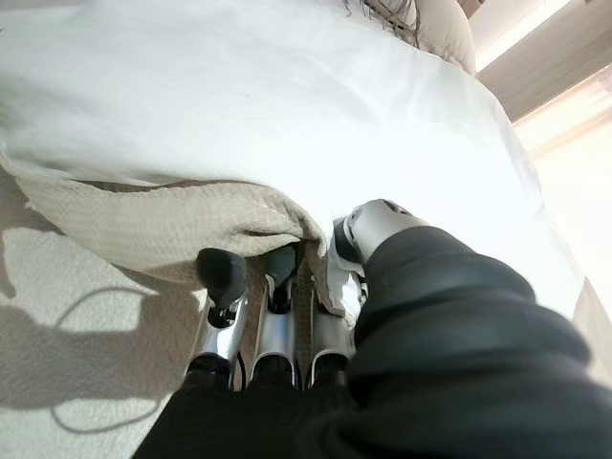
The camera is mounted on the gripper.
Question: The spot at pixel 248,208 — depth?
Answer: It's 11.7 cm away.

